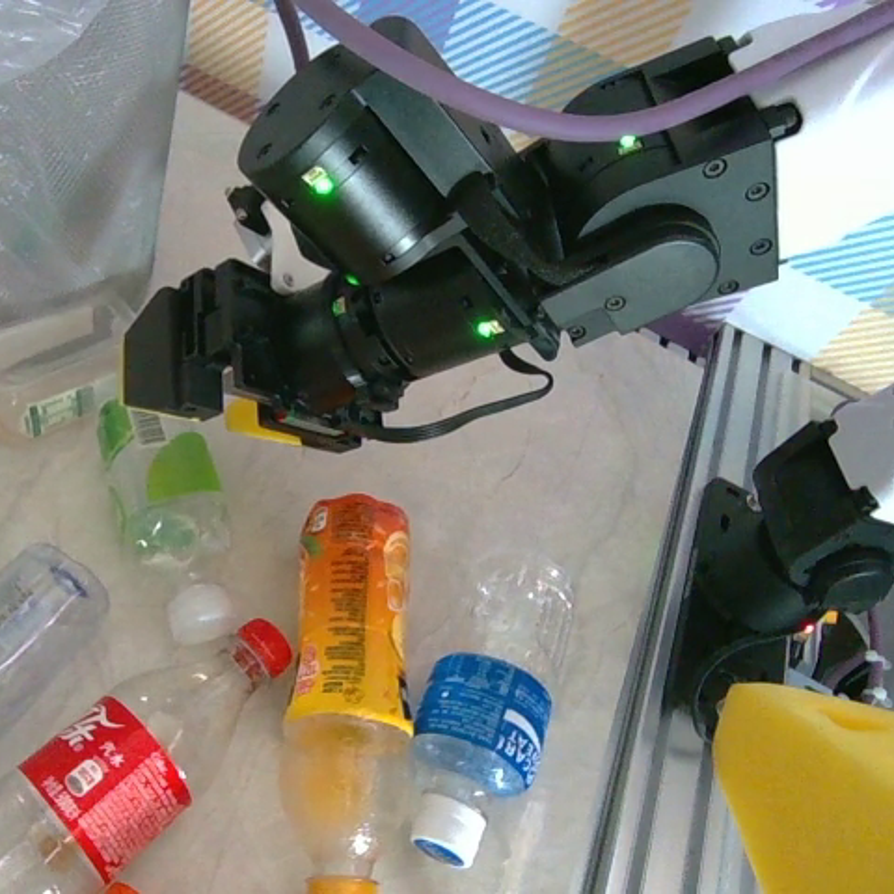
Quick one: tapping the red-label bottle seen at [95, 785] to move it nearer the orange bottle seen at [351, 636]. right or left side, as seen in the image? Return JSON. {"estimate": "left"}
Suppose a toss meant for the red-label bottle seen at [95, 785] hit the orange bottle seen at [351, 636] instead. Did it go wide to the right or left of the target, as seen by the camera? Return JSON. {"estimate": "right"}
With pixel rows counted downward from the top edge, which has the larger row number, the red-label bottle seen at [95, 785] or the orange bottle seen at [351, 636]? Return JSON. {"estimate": "the red-label bottle"}
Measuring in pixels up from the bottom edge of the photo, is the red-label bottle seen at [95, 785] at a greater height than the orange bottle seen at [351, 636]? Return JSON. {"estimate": "no"}
